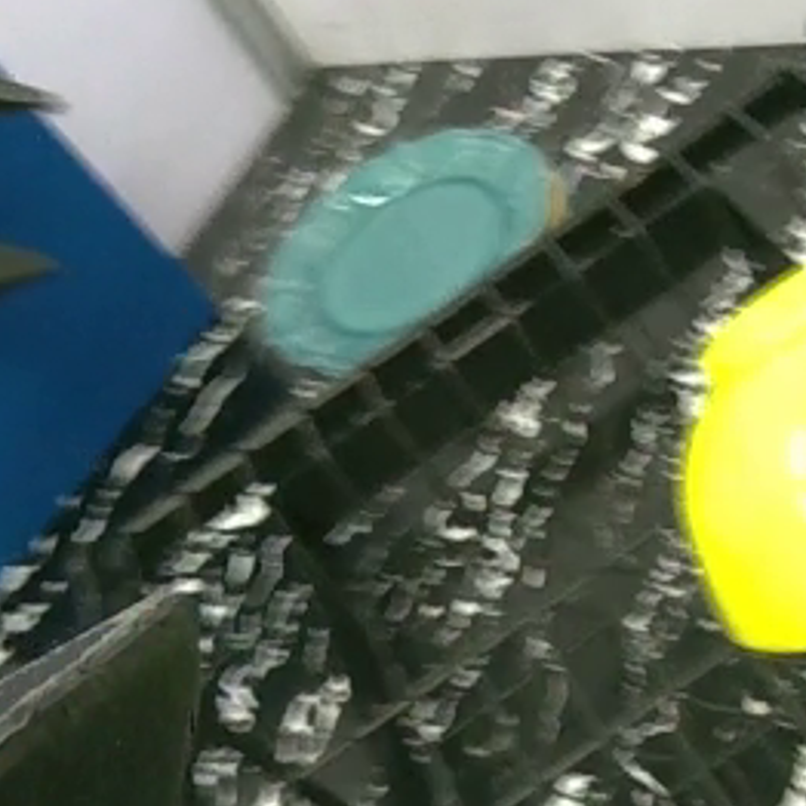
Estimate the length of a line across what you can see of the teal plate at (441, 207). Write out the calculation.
Physical span ≈ 20.7 cm
Edge pixels: (265, 334), (530, 144)
Span in the image = sqrt((530 - 265)^2 + (334 - 144)^2) = 326 px
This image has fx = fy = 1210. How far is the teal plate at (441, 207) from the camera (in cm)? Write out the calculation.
Depth = focal length * physical span / span in the image = 1210 * 20.7 / 326 = 76.8 cm
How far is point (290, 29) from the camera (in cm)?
100.8
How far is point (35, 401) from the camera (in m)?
0.787
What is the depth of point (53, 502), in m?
0.817
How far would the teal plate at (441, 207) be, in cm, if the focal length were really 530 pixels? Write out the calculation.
Depth = focal length * physical span / span in the image = 530 * 20.7 / 326 = 33.7 cm
